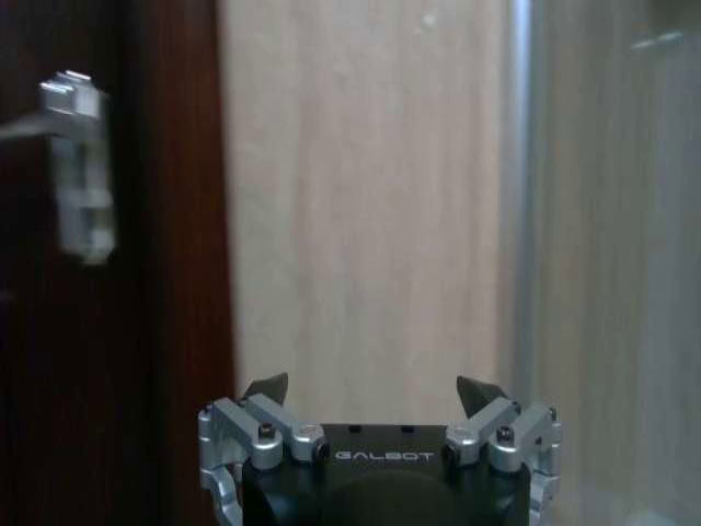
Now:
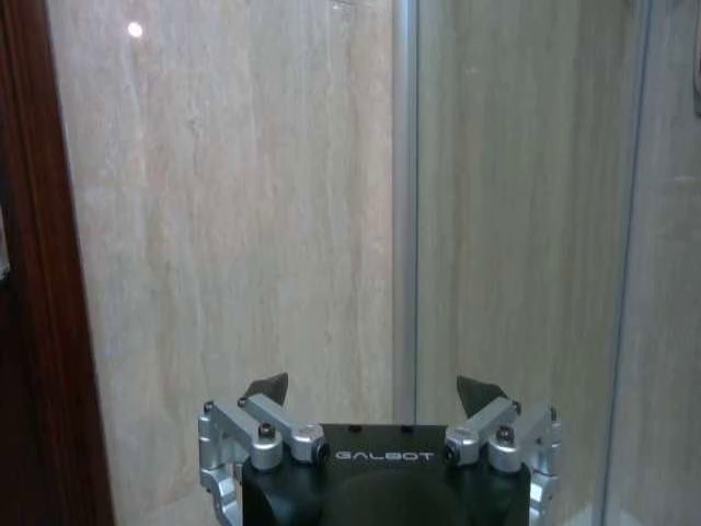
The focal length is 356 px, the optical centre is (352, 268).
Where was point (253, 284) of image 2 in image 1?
[388, 275]
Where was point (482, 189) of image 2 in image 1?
[615, 171]
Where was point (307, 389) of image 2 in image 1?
[431, 400]
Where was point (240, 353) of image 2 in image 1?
[373, 358]
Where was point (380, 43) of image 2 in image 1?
[494, 28]
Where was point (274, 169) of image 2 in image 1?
[409, 146]
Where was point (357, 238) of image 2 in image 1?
[474, 230]
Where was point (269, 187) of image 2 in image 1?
[405, 166]
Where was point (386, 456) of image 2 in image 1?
on the gripper
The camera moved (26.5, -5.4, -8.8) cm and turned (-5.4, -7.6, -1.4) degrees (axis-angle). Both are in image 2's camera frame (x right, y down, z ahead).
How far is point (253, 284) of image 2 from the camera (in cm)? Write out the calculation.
In image 1: (388, 275)
Lens distortion: small
Without the rotation = (388, 275) rotated by (5.4, 7.6, 1.4) degrees = (437, 243)
Parallax in x = 437 - 253 = 184 px
Pixels from centre = 437 - 352 = 85 px
Depth = (focal length * move right - pixels from centre * move ahead) / parallax = (356 * 26.5 - 85 * (-8.8)) / 184 = (9434 - (-748)) / 184 = 10182 / 184 = 55.3 cm
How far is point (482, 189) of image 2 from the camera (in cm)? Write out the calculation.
In image 1: (615, 171)
Lens distortion: small, but non-square pixels can throw off triangulation
Depth: about 54.8 cm
